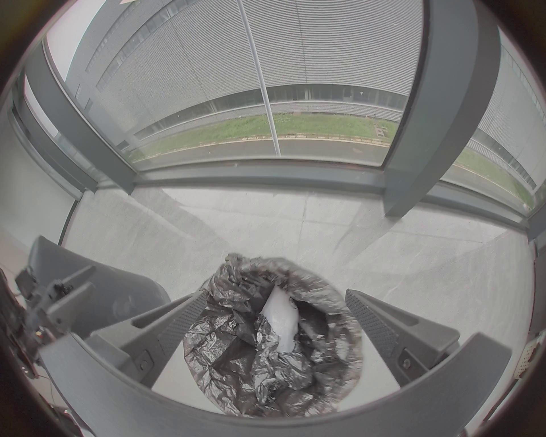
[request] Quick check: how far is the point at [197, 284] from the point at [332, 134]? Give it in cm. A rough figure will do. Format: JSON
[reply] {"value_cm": 63}
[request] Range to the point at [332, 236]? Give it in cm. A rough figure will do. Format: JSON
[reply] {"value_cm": 42}
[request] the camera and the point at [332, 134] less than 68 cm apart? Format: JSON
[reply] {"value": true}
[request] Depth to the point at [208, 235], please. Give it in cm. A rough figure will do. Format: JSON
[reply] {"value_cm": 50}
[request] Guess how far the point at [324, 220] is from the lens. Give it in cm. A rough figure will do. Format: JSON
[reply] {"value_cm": 44}
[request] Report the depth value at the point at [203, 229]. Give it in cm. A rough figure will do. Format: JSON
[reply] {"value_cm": 52}
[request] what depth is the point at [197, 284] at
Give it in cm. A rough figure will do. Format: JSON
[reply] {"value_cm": 43}
